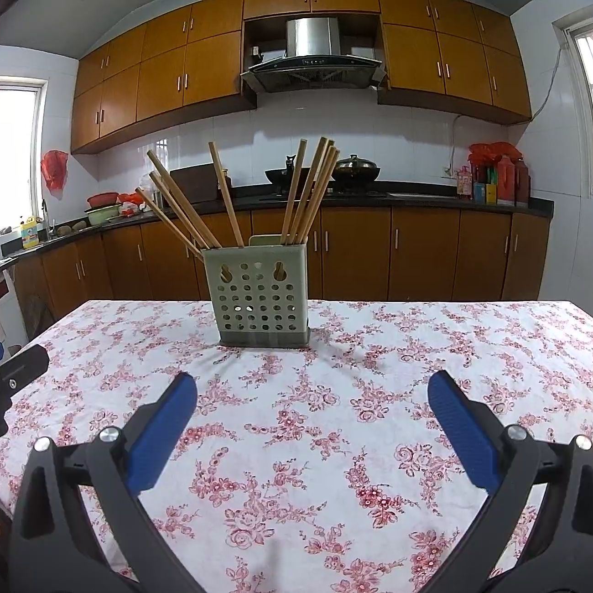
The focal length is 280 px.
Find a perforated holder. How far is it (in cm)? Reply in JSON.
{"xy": [257, 285], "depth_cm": 34.7}
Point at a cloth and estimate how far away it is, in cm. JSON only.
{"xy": [313, 470], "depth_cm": 20.1}
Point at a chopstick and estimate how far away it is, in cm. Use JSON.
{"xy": [186, 206], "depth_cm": 28.9}
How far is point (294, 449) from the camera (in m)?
0.223
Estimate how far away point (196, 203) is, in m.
1.891
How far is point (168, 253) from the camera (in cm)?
154.8
